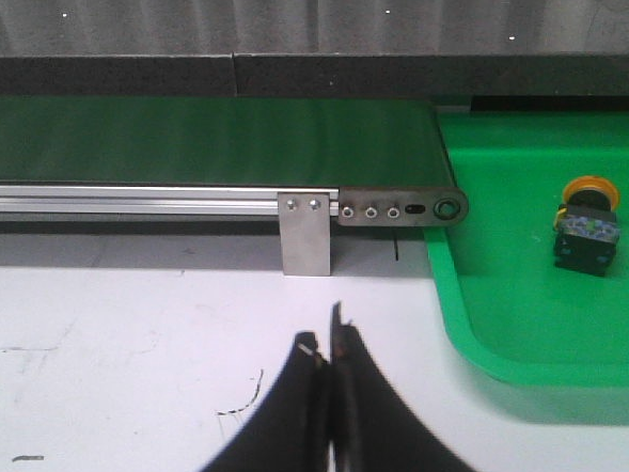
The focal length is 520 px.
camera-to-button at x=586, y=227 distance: 35 cm
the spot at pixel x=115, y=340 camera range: 32 cm
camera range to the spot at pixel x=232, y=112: 42 cm
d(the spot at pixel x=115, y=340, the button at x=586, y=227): 31 cm
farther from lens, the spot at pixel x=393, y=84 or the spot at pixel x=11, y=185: the spot at pixel x=393, y=84
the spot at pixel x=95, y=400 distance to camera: 29 cm
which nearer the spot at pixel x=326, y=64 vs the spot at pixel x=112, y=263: the spot at pixel x=112, y=263
